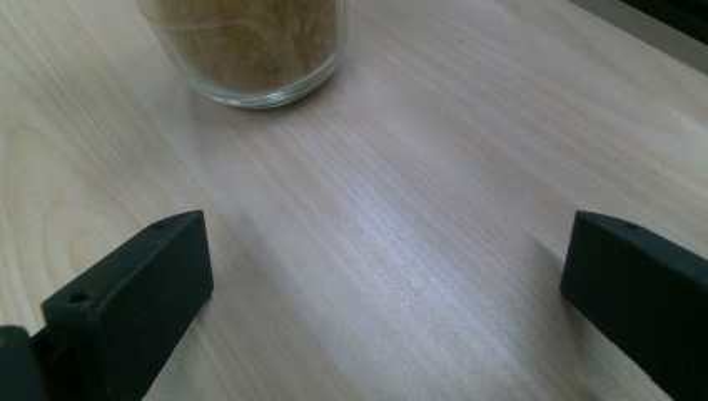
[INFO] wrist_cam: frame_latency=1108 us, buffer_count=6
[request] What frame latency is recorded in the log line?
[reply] 1108 us
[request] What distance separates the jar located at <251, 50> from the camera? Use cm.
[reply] 14.5 cm
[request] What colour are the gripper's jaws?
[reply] The gripper's jaws are black.
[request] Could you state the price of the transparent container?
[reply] The price of the container cannot be determined from the photograph.
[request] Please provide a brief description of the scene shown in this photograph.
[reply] The photograph shows a wood-grained surface viewed from above, with the two jaws of a gripper visible at the lower left and right. Near the top edge stands a clear container holding a granular substance, only partly in view. The area between the jaws is empty.
